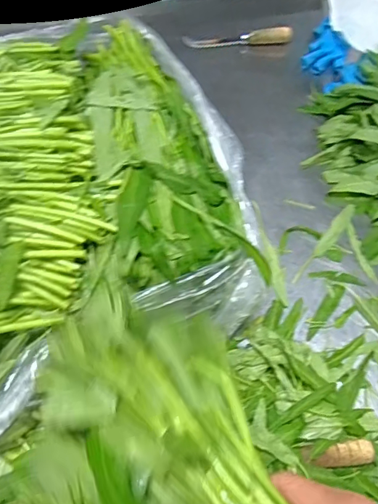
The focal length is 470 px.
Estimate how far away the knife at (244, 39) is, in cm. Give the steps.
Edges: (184, 44), (293, 32)
True span across the view ≈ 21.0 cm
Span in the image = √((293 − 184)² + (44 − 32)²) = 110 px
Distance = focal length × true span / span in the image = 470 × 21.0 / 110 = 89.7 cm
